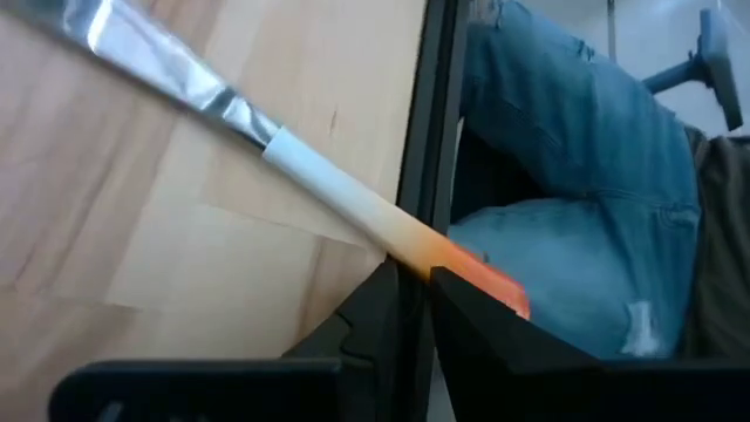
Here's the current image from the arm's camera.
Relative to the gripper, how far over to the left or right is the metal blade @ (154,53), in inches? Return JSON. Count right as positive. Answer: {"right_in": -2.4}
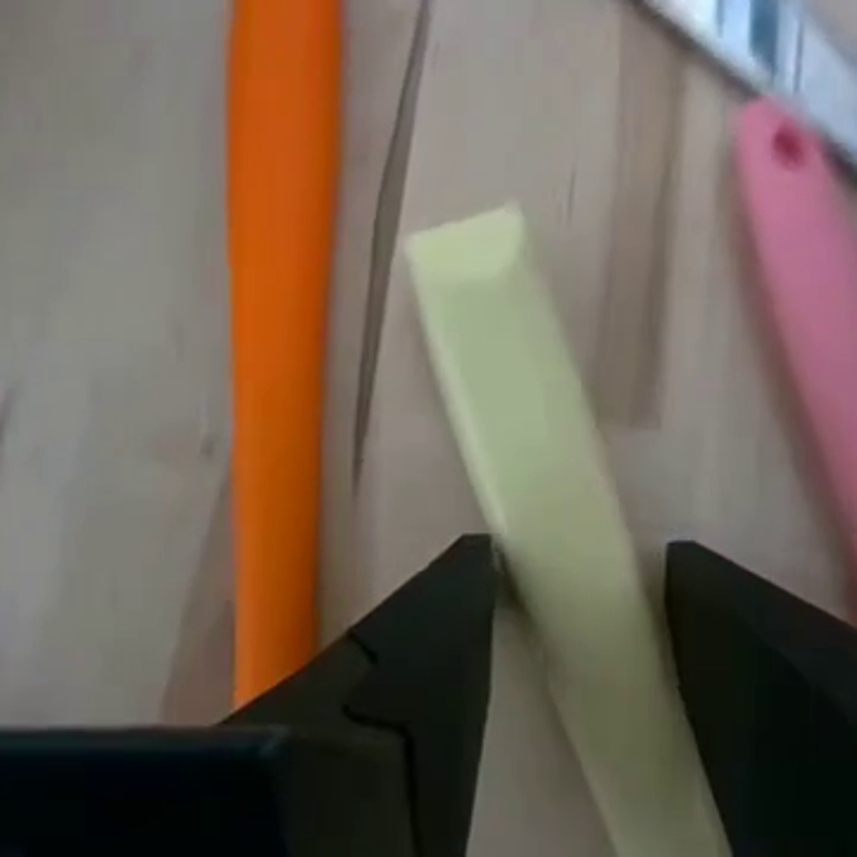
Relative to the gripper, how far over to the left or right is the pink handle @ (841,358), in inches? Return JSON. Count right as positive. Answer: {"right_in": 1.4}
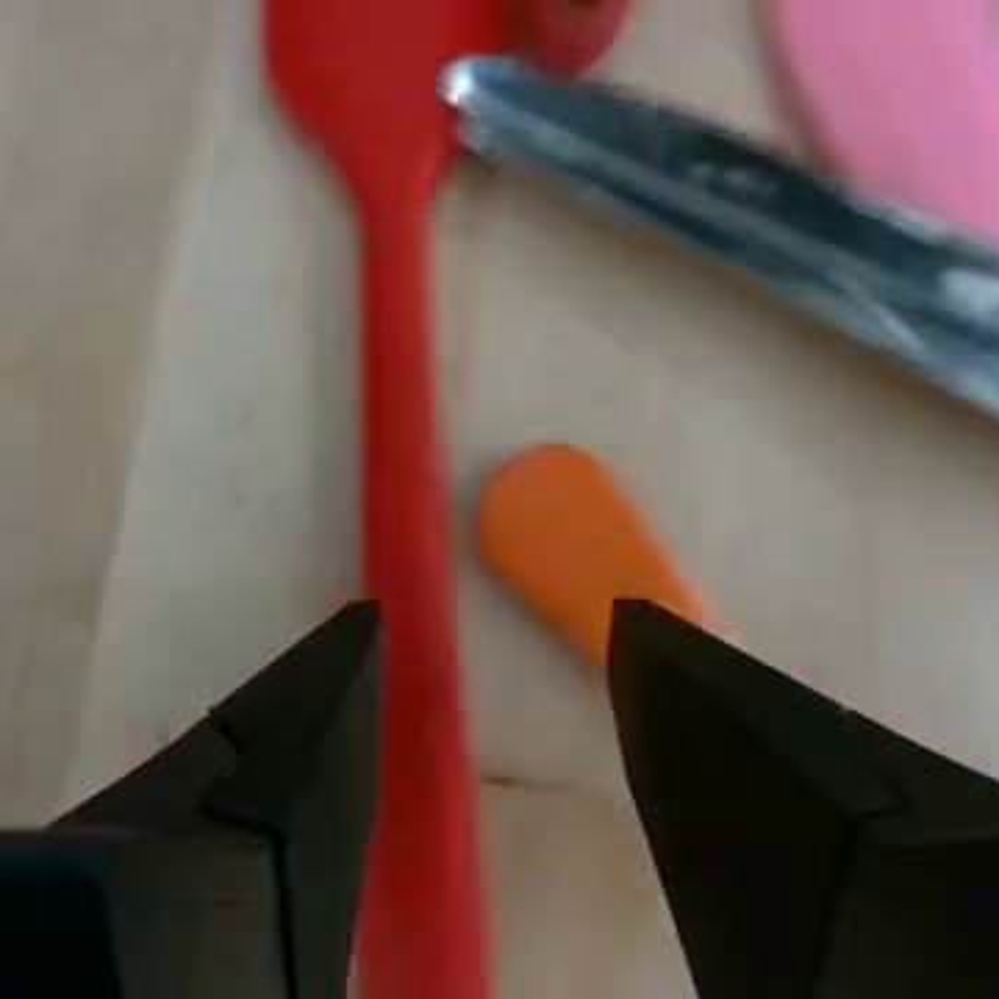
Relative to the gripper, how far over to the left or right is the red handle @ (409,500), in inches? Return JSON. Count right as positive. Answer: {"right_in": -0.5}
